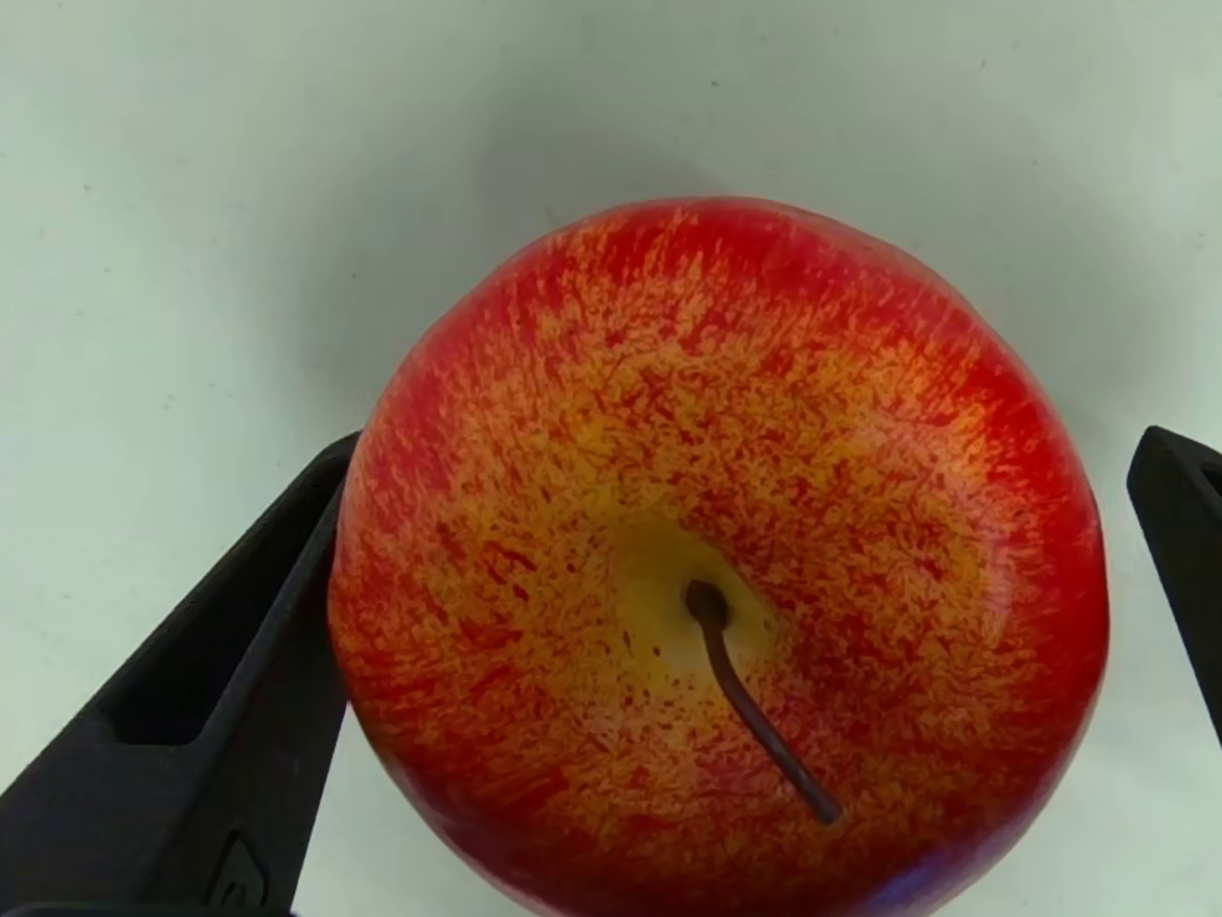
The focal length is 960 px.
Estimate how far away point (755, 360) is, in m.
0.077
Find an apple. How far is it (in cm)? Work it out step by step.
Position in the image: (716, 587)
Endpoints: (468, 294), (971, 881)
Size in the image = sqrt((971 - 468)^2 + (881 - 294)^2) = 773 px
Real size ≈ 7.0 cm
Depth = focal length * real size / size in the image = 960 * 7.0 / 773 = 8.7 cm
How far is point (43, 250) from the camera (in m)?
0.141
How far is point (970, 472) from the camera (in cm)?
7.8
